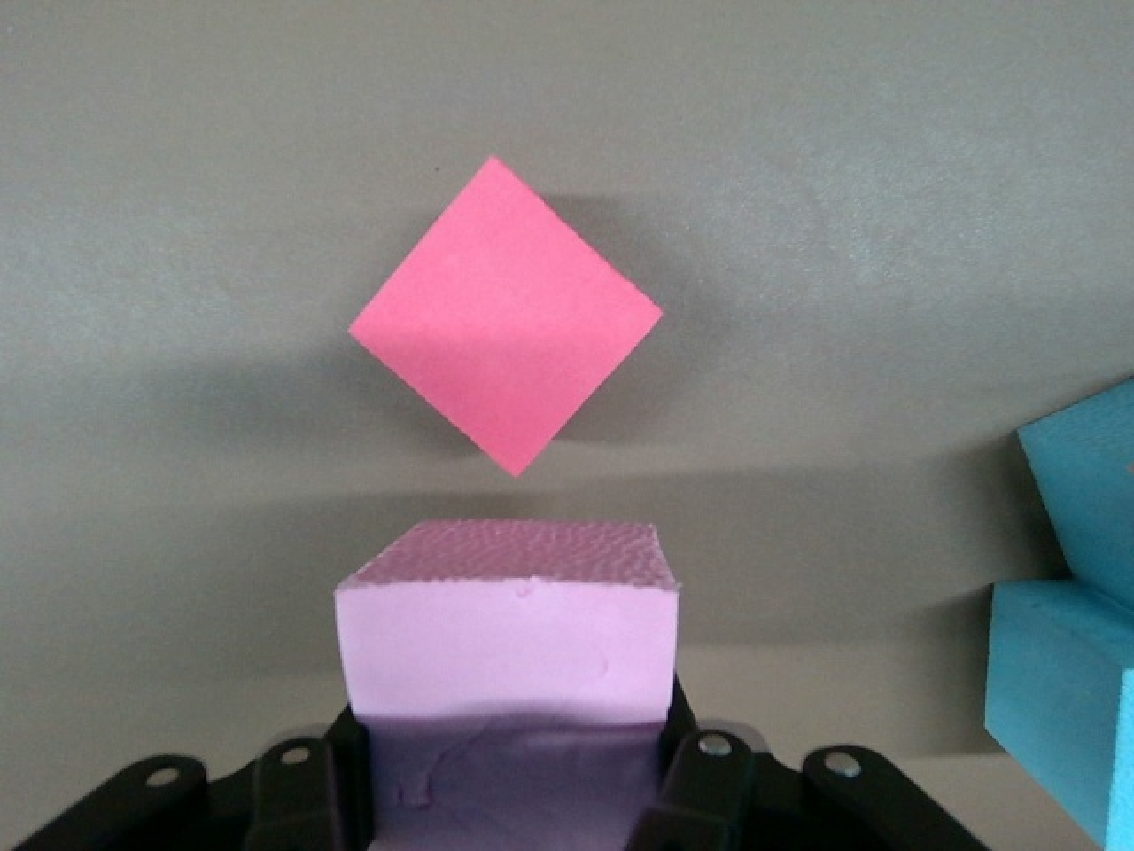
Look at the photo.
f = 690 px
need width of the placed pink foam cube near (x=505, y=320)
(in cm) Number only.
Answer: 5.8
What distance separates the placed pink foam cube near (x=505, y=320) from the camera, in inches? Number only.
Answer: 6.9
